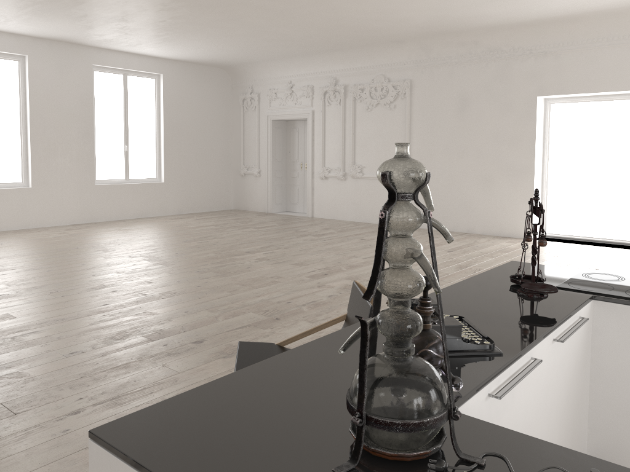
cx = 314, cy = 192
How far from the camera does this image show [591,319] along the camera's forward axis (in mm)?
2464

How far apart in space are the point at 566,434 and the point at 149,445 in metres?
1.80

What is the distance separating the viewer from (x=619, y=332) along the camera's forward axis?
240cm

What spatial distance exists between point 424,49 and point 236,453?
10.7 metres

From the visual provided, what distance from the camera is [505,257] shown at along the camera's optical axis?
8.13 metres

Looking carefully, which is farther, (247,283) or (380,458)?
(247,283)

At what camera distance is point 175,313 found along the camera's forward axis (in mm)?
5182

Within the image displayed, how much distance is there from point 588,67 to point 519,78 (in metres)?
1.16

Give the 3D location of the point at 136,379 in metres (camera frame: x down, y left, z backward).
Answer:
(1.26, 1.20, -3.65)

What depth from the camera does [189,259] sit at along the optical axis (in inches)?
310

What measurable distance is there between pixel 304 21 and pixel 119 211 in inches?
247

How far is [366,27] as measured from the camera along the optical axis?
984cm

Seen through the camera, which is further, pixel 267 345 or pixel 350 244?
pixel 350 244

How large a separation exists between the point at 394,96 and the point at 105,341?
859 cm

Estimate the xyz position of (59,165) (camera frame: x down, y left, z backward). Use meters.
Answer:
(-0.56, 5.32, -11.36)

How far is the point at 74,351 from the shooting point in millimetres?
4150

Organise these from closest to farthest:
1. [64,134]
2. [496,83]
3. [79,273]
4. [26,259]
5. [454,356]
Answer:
[454,356], [79,273], [26,259], [496,83], [64,134]

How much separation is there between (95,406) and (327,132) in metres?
10.1

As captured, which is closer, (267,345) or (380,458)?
(380,458)

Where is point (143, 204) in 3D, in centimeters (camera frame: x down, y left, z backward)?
(30, 408, -1291)

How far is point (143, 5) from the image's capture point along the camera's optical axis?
27.7 ft

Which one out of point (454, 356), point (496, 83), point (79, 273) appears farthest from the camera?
point (496, 83)

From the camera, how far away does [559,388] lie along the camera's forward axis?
2.11 meters
